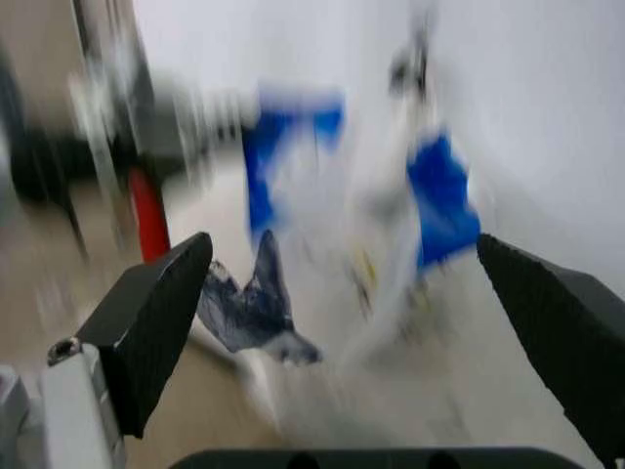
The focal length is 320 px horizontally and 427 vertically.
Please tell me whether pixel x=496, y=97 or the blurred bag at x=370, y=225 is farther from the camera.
The blurred bag at x=370, y=225 is further away.
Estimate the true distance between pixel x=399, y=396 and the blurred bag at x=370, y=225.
They're about 0.265 m apart.
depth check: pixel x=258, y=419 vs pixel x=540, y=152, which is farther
pixel x=258, y=419
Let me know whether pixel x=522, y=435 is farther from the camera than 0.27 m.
yes
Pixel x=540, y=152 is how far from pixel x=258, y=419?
0.706 m or so.
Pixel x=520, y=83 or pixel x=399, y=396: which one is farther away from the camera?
I'd go with pixel x=399, y=396.
